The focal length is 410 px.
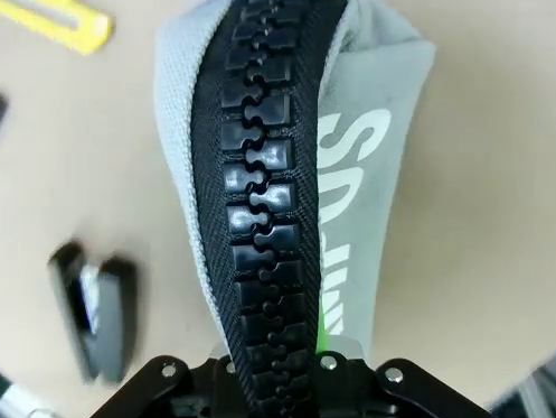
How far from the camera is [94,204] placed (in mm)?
246

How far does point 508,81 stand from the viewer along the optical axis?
17.7 cm

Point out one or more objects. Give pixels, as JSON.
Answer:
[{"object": "grey case", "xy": [369, 161]}]

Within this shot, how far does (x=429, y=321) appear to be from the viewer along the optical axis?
0.24 metres

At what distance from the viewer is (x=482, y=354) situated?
0.25 meters

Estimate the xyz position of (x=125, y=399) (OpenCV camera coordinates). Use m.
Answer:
(-0.039, 0.048, 0.091)

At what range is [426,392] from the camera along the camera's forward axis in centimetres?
8.9

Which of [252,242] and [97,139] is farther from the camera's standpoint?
[97,139]

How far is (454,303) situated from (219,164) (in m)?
0.21

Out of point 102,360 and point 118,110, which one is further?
point 102,360

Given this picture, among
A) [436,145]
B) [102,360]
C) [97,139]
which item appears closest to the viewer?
[436,145]

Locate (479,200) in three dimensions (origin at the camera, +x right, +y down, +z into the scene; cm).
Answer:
(11.0, -0.5, 20.6)

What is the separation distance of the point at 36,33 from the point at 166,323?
0.704ft

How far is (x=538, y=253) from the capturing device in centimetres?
21.2

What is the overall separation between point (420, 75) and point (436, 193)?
64mm

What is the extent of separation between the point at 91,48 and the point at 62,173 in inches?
3.45

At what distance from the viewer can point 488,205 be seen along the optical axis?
8.09 inches

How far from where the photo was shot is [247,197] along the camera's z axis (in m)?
0.07
